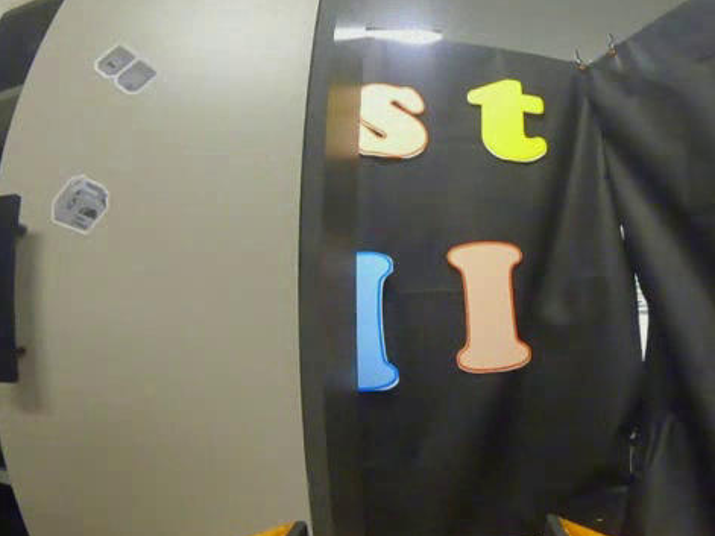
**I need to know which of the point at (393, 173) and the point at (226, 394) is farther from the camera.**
point at (393, 173)

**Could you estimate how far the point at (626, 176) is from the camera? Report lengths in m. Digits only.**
1.039

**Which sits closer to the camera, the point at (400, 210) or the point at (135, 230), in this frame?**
point at (135, 230)

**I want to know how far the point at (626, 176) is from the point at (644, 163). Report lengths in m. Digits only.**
0.074

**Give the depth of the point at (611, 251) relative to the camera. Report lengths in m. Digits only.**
1.026

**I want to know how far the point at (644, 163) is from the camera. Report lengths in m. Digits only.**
0.971

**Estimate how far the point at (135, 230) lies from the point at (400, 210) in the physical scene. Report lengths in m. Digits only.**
0.785

